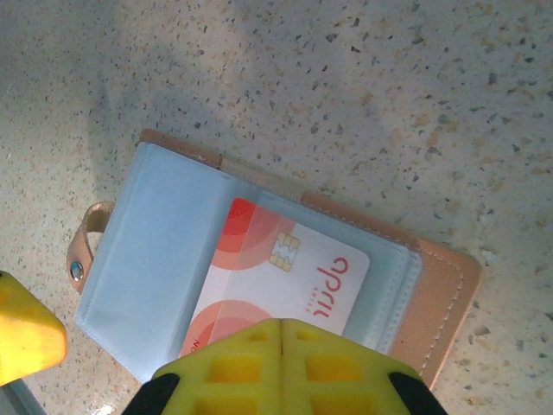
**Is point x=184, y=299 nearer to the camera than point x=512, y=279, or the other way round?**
Point x=512, y=279

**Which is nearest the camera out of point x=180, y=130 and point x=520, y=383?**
Point x=520, y=383

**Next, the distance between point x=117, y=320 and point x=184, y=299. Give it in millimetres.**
39 millimetres

